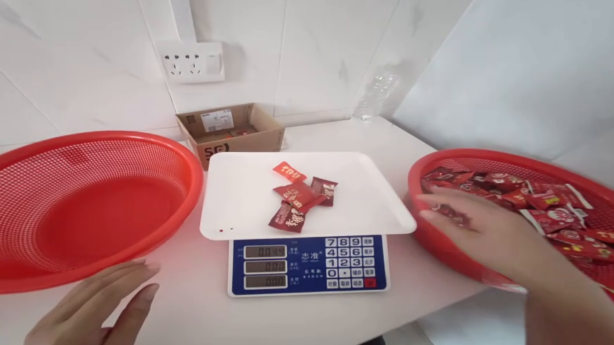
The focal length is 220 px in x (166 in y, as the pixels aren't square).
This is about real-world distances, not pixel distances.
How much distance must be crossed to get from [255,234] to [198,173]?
6.05 inches

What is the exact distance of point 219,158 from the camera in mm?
367

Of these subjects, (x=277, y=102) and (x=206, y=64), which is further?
(x=277, y=102)

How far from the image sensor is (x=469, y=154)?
1.550ft

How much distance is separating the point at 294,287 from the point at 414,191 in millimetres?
267

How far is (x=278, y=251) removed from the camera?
0.305m

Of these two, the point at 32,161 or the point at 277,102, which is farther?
the point at 277,102

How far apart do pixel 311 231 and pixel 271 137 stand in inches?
11.48

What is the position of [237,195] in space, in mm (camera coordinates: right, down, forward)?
(-105, 46, 322)

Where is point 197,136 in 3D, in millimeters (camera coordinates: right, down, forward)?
(-283, -127, 543)

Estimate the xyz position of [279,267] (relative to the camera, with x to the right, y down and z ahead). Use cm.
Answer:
(-3.8, 17.6, 30.2)

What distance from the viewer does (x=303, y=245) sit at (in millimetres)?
315

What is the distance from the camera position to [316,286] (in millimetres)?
311

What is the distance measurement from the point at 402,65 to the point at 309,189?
0.554 metres

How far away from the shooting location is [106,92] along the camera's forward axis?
1.279 feet

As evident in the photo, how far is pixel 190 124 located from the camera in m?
0.502

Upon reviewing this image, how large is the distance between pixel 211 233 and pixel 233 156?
18.1 cm

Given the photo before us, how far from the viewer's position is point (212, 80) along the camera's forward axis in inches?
17.94

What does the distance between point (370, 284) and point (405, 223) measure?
127 millimetres

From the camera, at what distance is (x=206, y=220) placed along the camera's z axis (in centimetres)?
27.6
